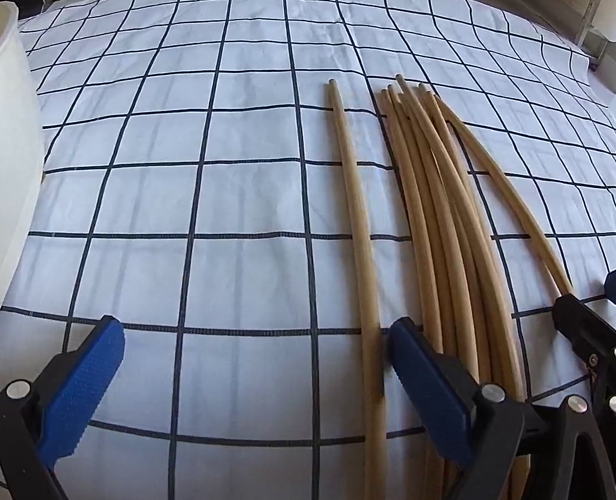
Can you tell how far the spot at pixel (309,460) is from the camera?
Answer:
9.8 cm.
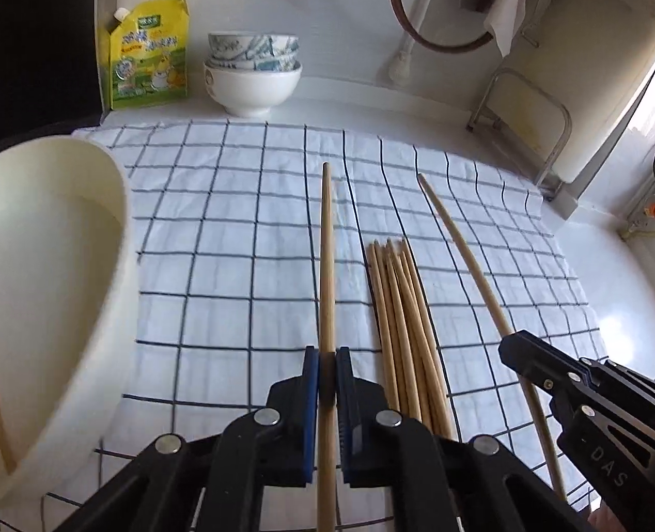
Can you tell how far the spot at pixel (190,71) is from the camera?
Answer:
38.7 cm.
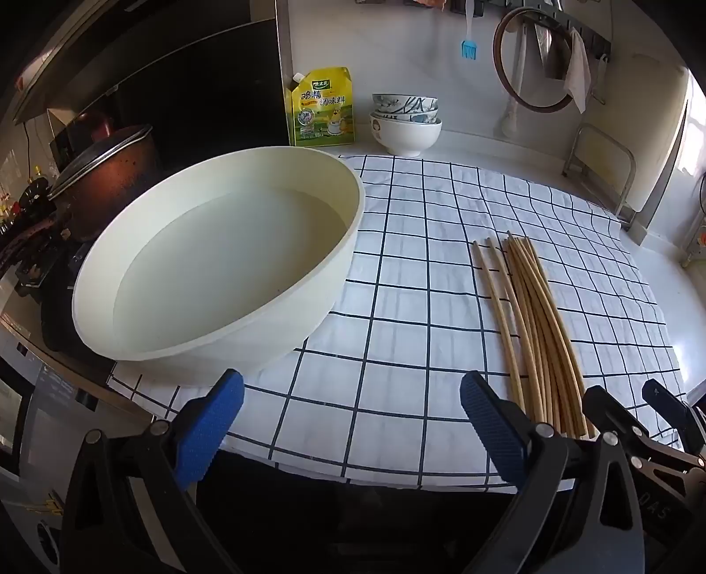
Can you tell how far the spot at pixel (256,167) is from the camera?
Answer:
30.0 cm.
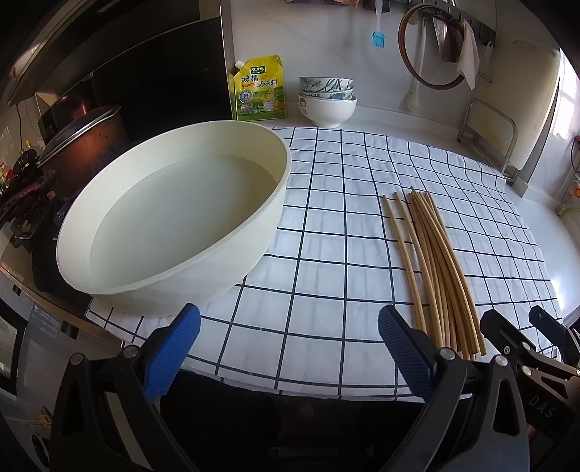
Can you tell how far the spot at pixel (257,136) is from the camera?
Answer:
26.6 cm.
